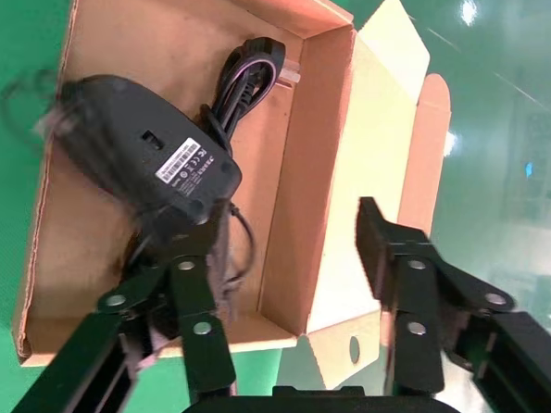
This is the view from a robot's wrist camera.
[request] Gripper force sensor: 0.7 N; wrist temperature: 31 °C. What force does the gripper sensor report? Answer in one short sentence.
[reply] The gripper force sensor reports 0.7 N.
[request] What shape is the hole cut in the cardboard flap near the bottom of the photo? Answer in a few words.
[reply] A rounded oval
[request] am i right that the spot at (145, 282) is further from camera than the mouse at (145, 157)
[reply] Nope
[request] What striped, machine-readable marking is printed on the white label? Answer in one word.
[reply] Barcode
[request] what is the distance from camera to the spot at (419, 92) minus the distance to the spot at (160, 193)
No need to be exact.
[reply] ~198mm
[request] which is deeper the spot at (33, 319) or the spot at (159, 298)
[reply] The spot at (33, 319)
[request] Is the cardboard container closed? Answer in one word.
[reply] No
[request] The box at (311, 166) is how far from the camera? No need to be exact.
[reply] ~293mm
